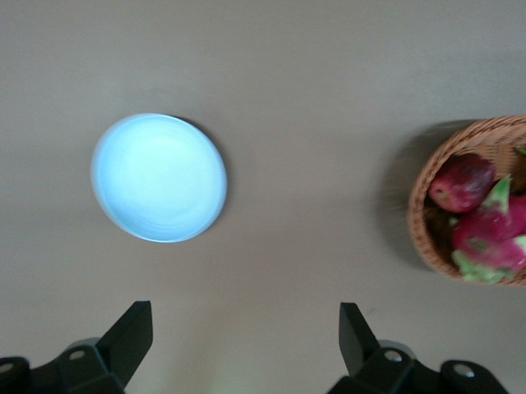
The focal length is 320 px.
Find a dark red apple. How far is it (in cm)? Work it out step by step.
Location: (461, 185)
Edge pixels: (445, 208), (480, 156)
Size in pixels = sqrt((480 - 445)**2 + (208 - 156)**2) = 63 px
True size ~ 8.5 cm
Depth = focal length * true size / size in pixels = 320 * 8.5 / 63 = 43.2 cm
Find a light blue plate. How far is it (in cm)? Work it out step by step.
Location: (159, 174)
Edge pixels: (91, 177), (226, 177)
Size in pixels = 226 - 91 = 135 px
True size ~ 20.5 cm
Depth = focal length * true size / size in pixels = 320 * 20.5 / 135 = 48.6 cm
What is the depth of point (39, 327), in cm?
57.8
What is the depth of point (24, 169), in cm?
50.3
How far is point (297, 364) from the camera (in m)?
0.59
